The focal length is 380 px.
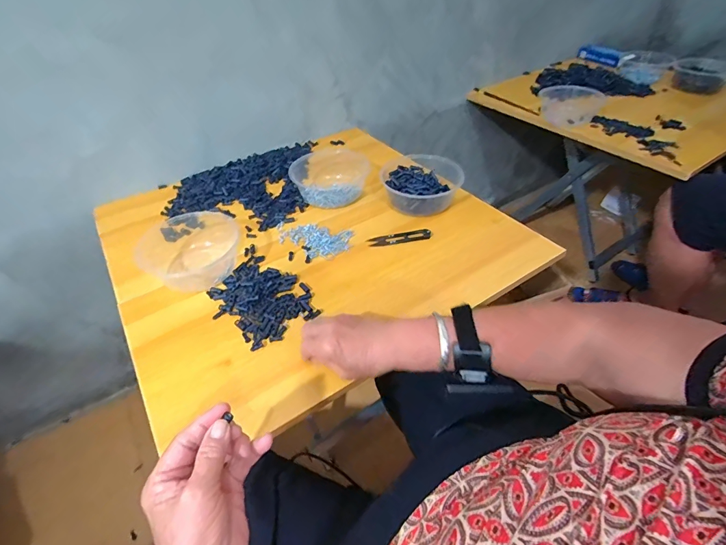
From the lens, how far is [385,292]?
0.534m

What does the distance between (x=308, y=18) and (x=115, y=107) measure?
37.1 cm

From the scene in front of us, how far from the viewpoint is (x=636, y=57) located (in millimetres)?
915

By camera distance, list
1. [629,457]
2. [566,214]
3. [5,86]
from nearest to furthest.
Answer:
[629,457] → [5,86] → [566,214]

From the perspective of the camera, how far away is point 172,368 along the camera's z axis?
455 mm

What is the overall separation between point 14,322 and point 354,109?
0.823 meters

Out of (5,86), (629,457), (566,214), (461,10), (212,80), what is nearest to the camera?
(629,457)

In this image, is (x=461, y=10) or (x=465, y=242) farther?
(x=461, y=10)

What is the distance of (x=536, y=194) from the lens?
1392mm

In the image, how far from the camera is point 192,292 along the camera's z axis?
0.538m

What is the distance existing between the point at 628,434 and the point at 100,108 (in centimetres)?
81.8

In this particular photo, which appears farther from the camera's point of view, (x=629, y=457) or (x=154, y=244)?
(x=154, y=244)

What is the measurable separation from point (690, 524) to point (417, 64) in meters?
0.962

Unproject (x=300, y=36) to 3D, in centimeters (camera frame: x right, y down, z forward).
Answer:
(-11.6, -43.9, 71.7)

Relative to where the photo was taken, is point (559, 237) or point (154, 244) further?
point (559, 237)

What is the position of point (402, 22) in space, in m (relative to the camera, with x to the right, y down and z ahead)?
(0.084, -0.541, 0.832)

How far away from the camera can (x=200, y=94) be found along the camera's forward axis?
0.713 meters

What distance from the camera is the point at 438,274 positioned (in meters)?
0.553

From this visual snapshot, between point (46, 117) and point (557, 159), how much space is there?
1.326 m

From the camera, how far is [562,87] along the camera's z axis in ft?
2.882

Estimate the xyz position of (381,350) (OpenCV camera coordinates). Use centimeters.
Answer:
(1.9, 8.0, 39.4)

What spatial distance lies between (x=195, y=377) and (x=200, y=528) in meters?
0.224

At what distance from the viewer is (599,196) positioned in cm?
122.8
